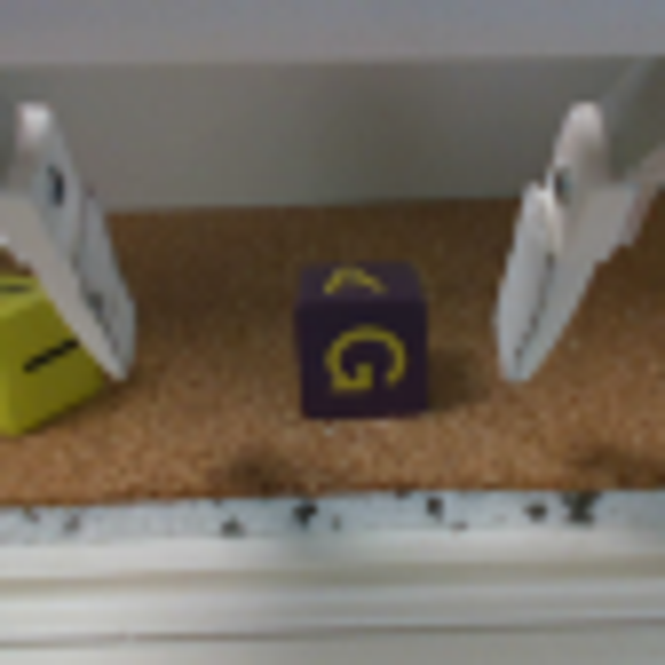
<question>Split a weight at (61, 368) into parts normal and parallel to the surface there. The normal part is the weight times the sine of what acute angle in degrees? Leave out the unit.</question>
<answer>3</answer>
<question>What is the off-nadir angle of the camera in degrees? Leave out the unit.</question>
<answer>68</answer>
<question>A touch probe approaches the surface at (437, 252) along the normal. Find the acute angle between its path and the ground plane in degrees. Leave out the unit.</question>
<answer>90</answer>
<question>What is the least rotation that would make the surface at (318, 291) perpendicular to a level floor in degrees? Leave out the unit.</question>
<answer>87</answer>
